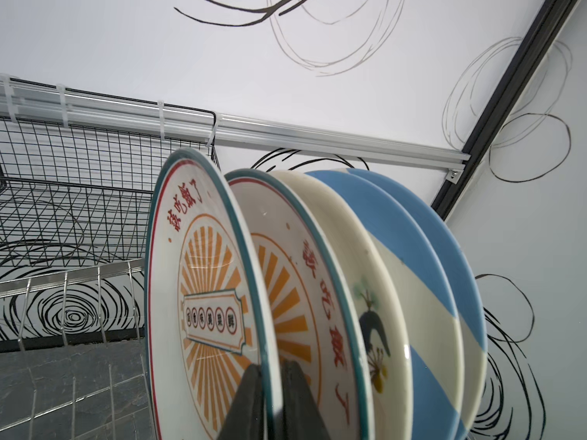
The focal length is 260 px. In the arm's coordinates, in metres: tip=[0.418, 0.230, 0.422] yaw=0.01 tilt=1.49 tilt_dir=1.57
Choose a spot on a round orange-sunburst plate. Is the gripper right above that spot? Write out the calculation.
Round orange-sunburst plate: at (204, 277)
Spot straight below the gripper: (267, 374)
Error right in the image ≈ -0.035 m
Error up in the image ≈ 0.066 m
Image right, in the arm's axes = (cos(yaw), sin(yaw)) = (cos(0.01), sin(0.01)) = (1.000, 0.010)
Image up, in the arm's axes = (-sin(yaw), cos(yaw)) = (-0.010, 1.000)
Move = error right * image right + error up * image up = -0.035 * (1.000, 0.010) + 0.066 * (-0.010, 1.000) = (-0.036, 0.066) m
New position = tip + move = (0.418, 0.230) + (-0.036, 0.066) = (0.382, 0.296) m
Length of the move = sqrt((-0.036)^2 + 0.066^2) = 0.075 m
Lined up (within 0.02 m)? 0.075 >= 0.02, so no
